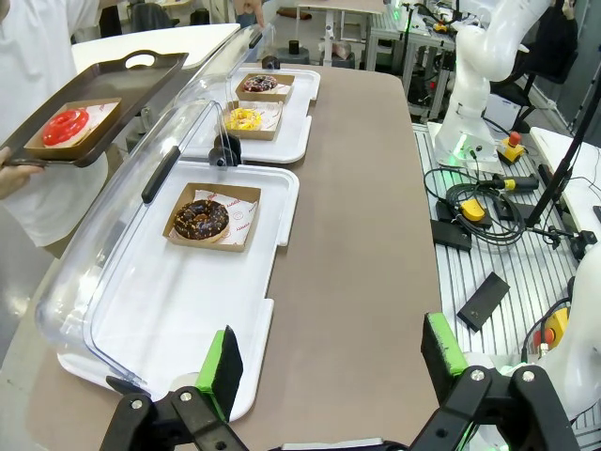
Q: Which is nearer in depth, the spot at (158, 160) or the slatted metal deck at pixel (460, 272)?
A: spot at (158, 160)
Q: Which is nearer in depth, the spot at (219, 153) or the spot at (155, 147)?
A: spot at (155, 147)
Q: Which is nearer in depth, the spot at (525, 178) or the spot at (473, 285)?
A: spot at (473, 285)
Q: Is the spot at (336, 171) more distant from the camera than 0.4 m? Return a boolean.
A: true
